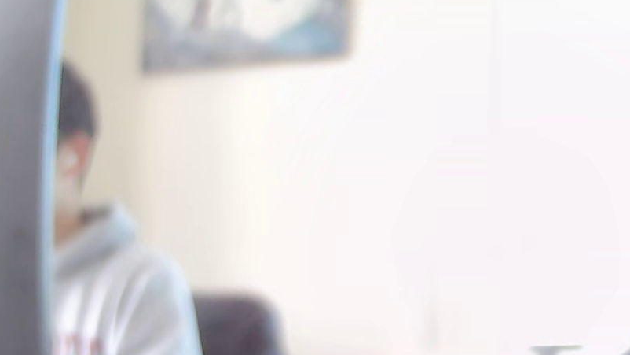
Estimate the real-world distance between the spot at column 255, row 249 and the spot at column 492, row 245. Use meters. Roughly is fine.
approximately 0.4 meters

Let me know the depth of the spot at column 382, row 133. Use meters. Roughly is fine.
approximately 1.7 meters

Please report the distance between the lens and the spot at column 180, row 353. Use meters. Roughly is fine.
approximately 1.1 meters

Estimate the distance between the camera and the spot at column 413, row 54. Use meters. Roughly is fine.
approximately 1.7 meters

Estimate depth: the spot at column 492, row 245. Use meters. Roughly is fine.
approximately 1.6 meters

Check the photo: how much farther is the spot at column 480, row 164 than the spot at column 211, row 316? Use meters. Roughly is fine.
approximately 0.3 meters

